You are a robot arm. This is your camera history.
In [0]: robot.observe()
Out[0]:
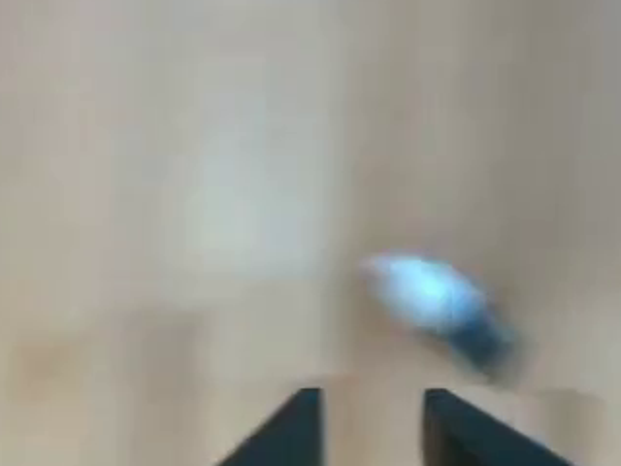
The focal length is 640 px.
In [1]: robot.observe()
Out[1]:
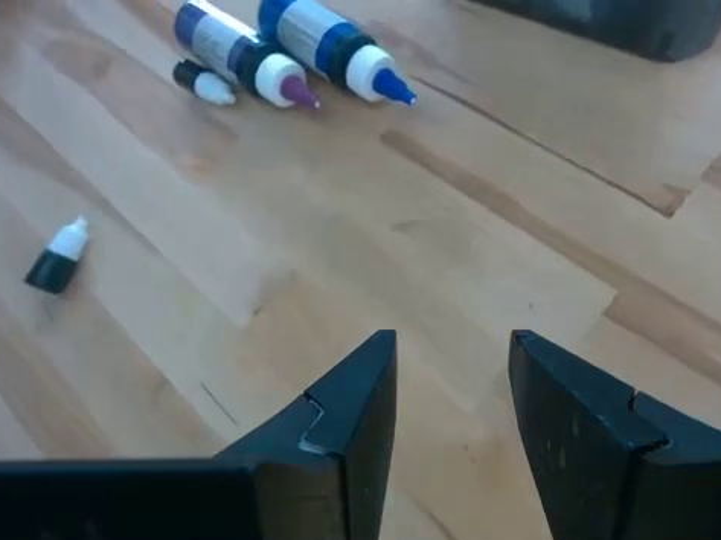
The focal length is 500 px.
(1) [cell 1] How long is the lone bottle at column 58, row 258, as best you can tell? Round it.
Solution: I'd guess 5 cm.
